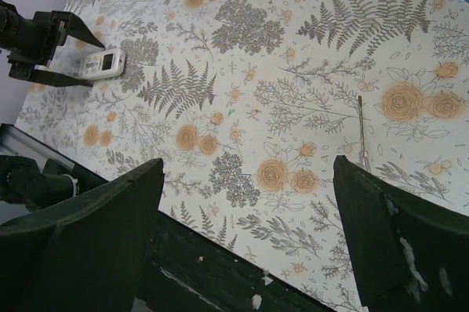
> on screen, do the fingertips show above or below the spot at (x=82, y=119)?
below
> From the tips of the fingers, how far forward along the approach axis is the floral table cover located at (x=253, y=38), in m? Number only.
0.302
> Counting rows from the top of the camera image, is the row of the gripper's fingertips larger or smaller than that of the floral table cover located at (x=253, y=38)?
larger
